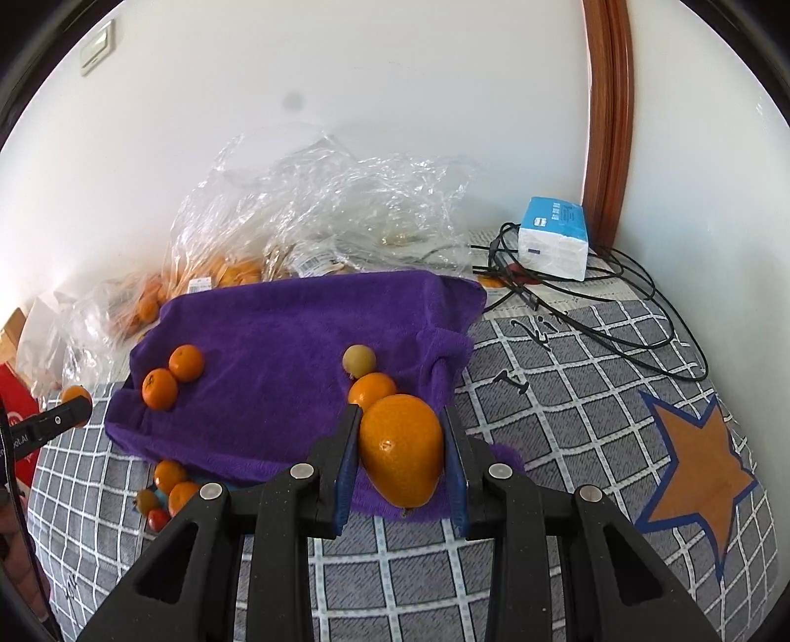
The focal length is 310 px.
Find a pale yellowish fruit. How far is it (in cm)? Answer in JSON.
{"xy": [359, 359], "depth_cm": 23.9}
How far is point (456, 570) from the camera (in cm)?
14.1
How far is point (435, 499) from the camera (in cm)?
16.1
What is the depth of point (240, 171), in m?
0.30
